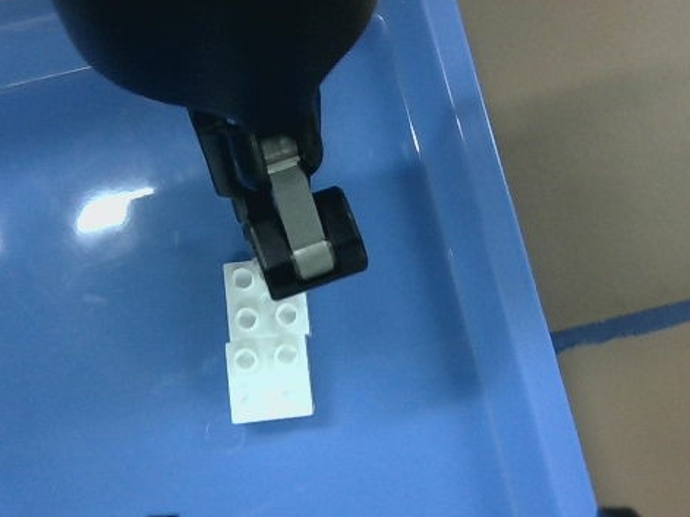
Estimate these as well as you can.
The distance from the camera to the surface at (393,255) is 29.5 centimeters.
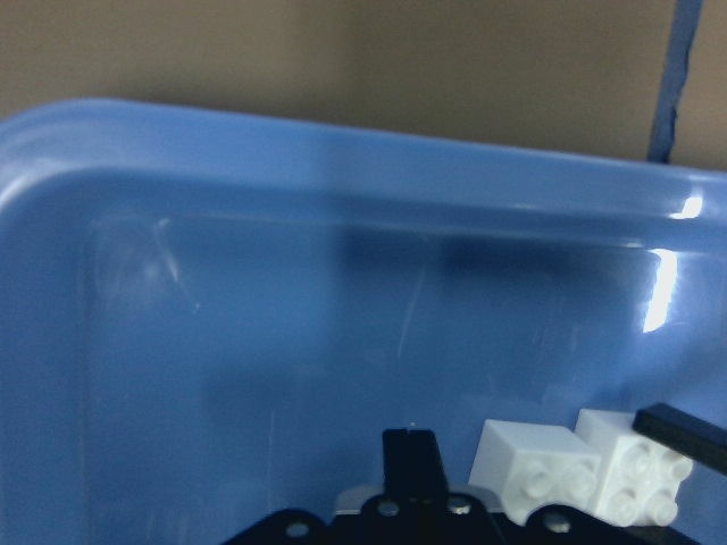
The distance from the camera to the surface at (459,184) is 11.9 centimeters.
